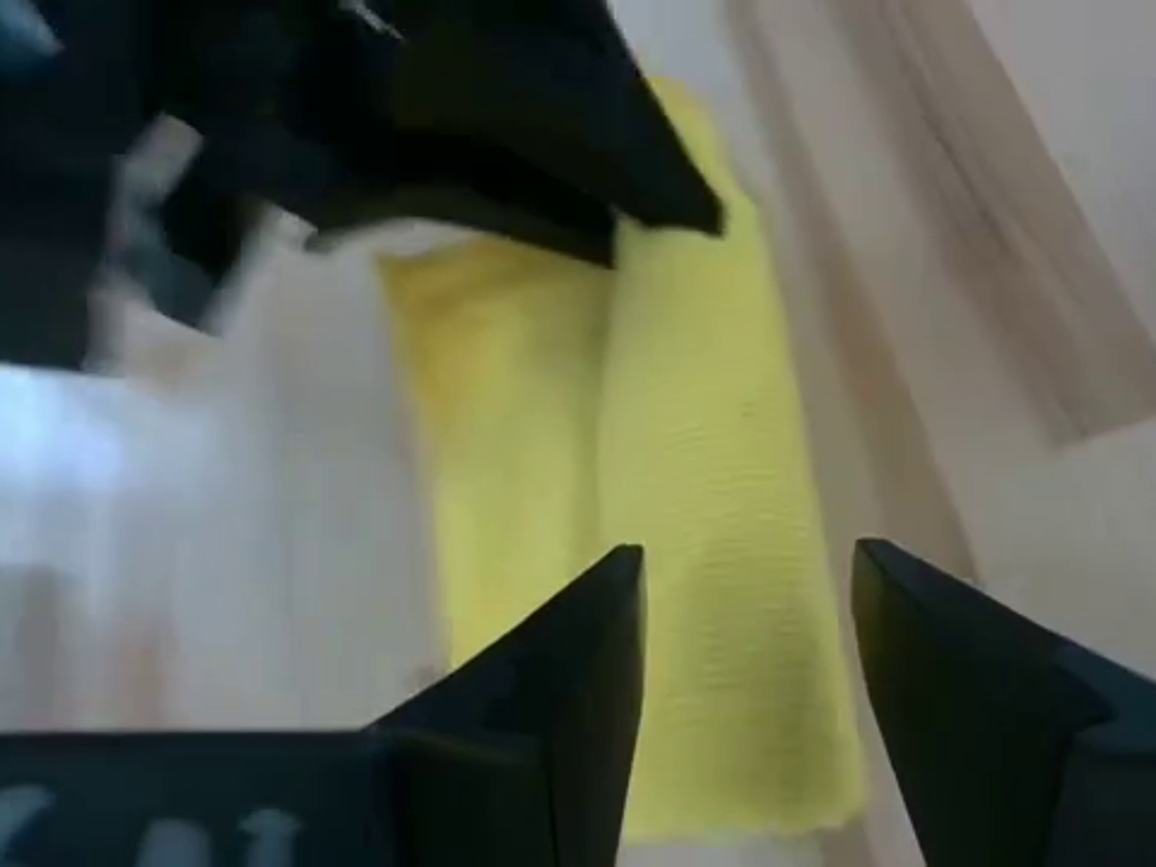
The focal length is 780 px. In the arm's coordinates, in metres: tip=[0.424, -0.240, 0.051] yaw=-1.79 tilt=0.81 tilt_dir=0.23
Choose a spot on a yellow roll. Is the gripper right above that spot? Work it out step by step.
Yellow roll: at (689, 482)
Where the gripper would land: (841, 627)
Gap right in the picture: about -0.020 m
Gap up in the picture: about 0.024 m
Picture right, in the arm's axes = (cos(yaw), sin(yaw)) = (cos(-1.79), sin(-1.79)) = (-0.217, -0.976)
Picture up, in the arm's axes = (-sin(yaw), cos(yaw)) = (0.976, -0.217)
Move = gap right * picture right + gap up * picture up = -0.020 * (-0.217, -0.976) + 0.024 * (0.976, -0.217) = (0.028, 0.014) m
Goal = tip + move = (0.424, -0.240) + (0.028, 0.014) = (0.452, -0.226) m
Length of the move = sqrt(0.028^2 + 0.014^2) = 0.031 m
Lined up (within 0.02 m)? 0.031 >= 0.02, so no
